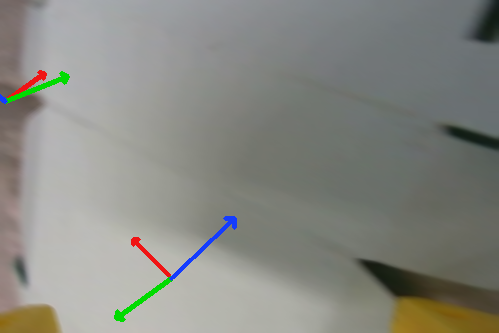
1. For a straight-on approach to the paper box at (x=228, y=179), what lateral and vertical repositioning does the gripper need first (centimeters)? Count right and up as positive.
(+0.2, +1.8)
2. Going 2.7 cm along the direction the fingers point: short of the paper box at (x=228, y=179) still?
yes
